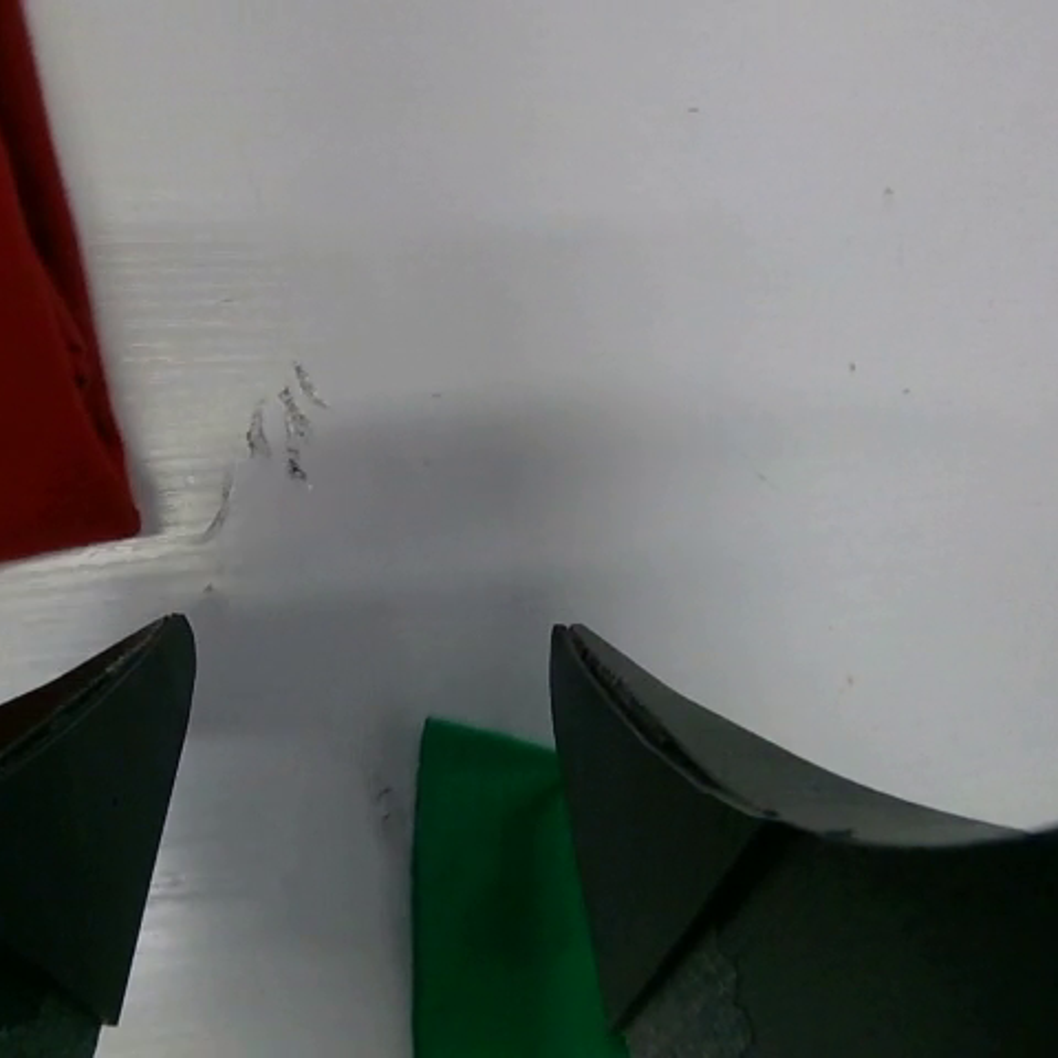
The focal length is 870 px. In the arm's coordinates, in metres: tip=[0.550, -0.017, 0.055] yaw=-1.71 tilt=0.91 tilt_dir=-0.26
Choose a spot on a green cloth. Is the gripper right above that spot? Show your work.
Green cloth: pixel (505, 970)
Where the gripper would land: (346, 618)
Error right in the picture ≈ 0.036 m
Error up in the picture ≈ -0.078 m
Picture right, in the arm's axes = (cos(yaw), sin(yaw)) = (cos(-1.71), sin(-1.71)) = (-0.139, -0.990)
Picture up, in the arm's axes = (-sin(yaw), cos(yaw)) = (0.990, -0.139)
Move = error right × picture right + error up × picture up = 0.036 × (-0.139, -0.990) + (-0.078) × (0.990, -0.139) = (-0.082, -0.025) m
New position = tip + move = (0.550, -0.017) + (-0.082, -0.025) = (0.468, -0.042) m
Length of the move = √((-0.082)² + (-0.025)²) = 0.086 m
Lined up (within 0.02 m)? 0.086 ≥ 0.02, so no
